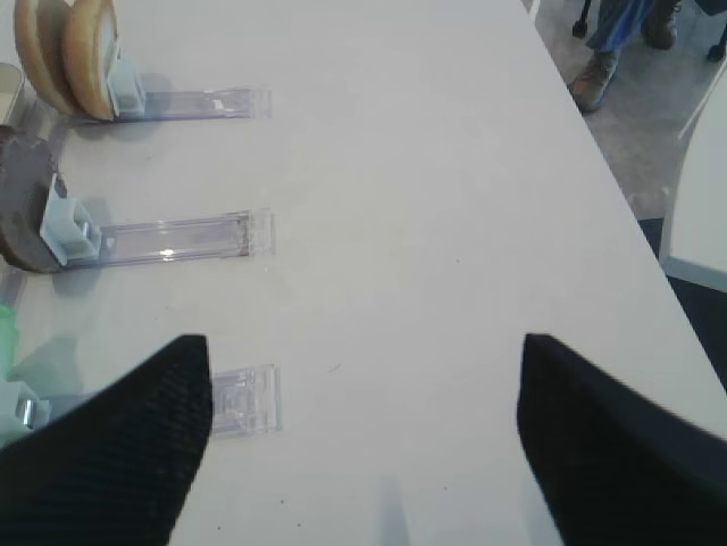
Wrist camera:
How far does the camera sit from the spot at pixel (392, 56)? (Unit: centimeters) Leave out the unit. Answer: 49.7
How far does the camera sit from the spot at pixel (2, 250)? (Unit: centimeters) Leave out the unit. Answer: 27.9
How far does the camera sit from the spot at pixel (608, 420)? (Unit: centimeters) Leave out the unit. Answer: 8.5
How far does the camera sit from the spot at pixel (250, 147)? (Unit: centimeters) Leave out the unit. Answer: 41.3
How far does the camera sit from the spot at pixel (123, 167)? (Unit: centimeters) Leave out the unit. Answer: 38.9
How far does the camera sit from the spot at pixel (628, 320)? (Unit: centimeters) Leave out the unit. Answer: 34.1
